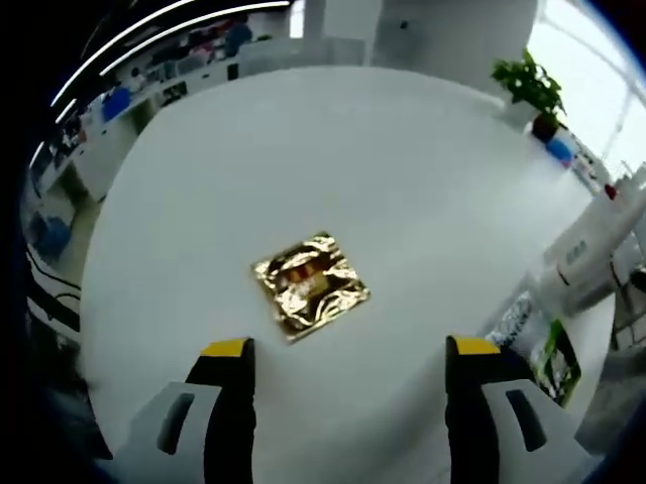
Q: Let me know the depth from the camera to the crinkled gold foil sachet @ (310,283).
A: about 143 mm
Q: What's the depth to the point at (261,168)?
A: about 208 mm
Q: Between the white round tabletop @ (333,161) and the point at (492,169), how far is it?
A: about 248 mm
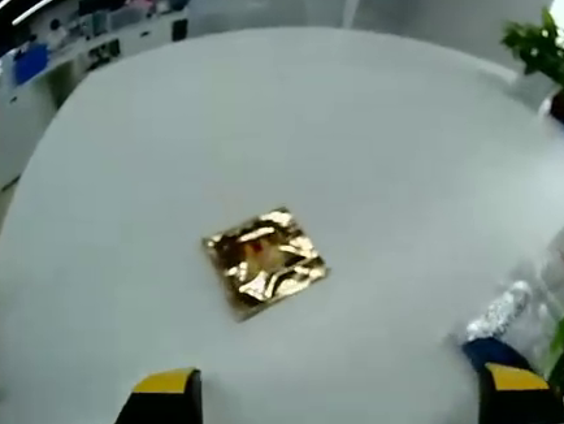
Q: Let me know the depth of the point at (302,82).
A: about 373 mm
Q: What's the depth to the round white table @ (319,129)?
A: about 275 mm
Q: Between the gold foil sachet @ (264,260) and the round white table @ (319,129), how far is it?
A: about 164 mm
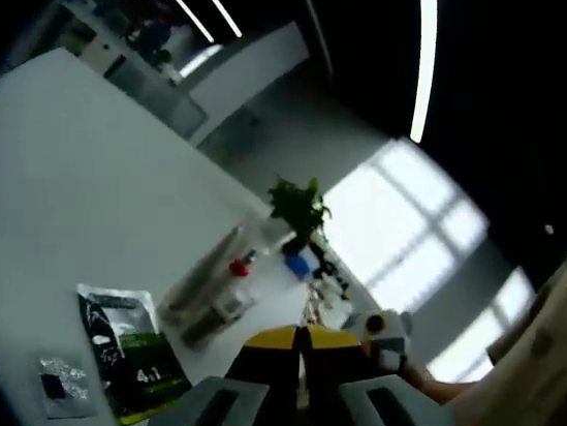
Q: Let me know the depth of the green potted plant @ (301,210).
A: about 1091 mm
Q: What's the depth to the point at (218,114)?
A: about 2530 mm
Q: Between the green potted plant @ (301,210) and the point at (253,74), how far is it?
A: about 2165 mm
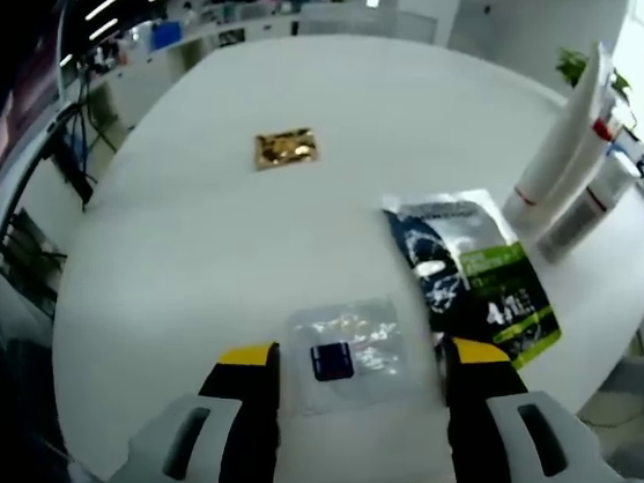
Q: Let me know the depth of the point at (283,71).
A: about 398 mm
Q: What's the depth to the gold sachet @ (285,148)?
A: about 238 mm
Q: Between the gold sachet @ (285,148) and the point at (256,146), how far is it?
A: about 34 mm
